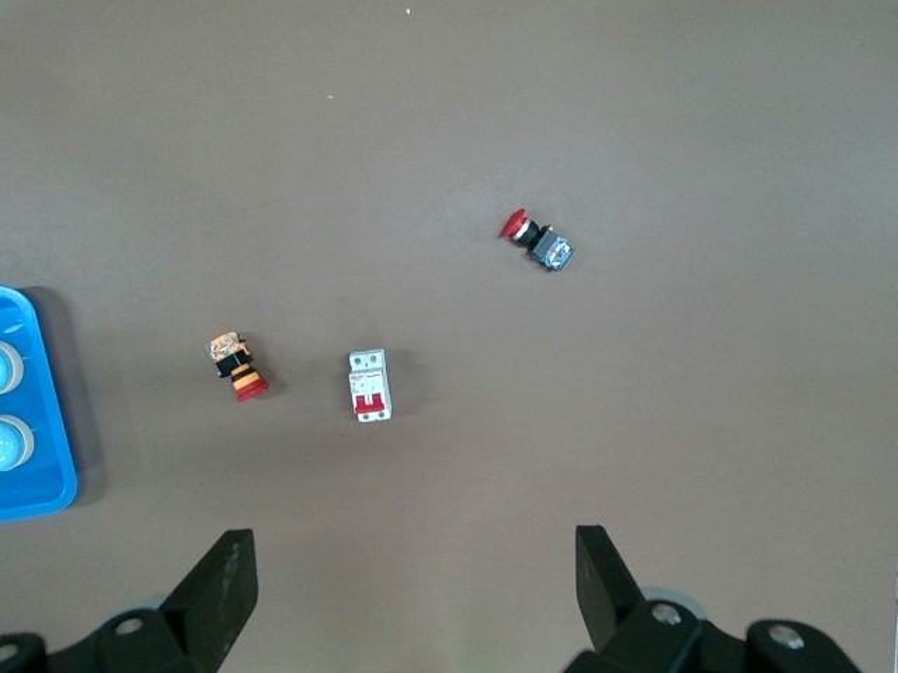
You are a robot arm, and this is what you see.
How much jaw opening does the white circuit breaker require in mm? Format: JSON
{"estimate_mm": 39}

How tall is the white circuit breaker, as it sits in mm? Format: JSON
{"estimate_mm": 66}

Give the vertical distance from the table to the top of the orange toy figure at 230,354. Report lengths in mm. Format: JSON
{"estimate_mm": 30}

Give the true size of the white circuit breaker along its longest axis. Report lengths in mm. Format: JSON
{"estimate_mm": 77}

